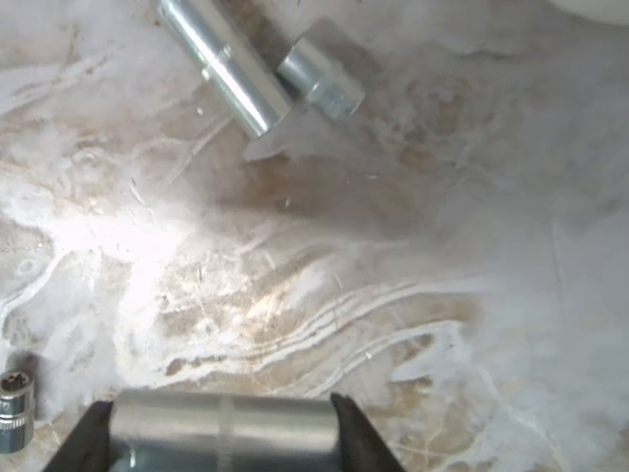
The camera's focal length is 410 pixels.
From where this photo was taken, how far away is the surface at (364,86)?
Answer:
The surface at (364,86) sits about 0.128 m away.
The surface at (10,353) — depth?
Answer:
Roughly 0.147 m.
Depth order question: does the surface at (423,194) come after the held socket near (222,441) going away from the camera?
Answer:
Yes
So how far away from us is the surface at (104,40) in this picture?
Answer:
About 0.113 m from the camera.
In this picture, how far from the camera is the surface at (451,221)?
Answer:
Approximately 0.147 m.
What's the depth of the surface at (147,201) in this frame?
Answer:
Approximately 0.132 m.
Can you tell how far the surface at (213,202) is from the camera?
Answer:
Looks like 0.135 m.
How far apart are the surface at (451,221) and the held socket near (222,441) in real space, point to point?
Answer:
Roughly 0.100 m in a straight line.
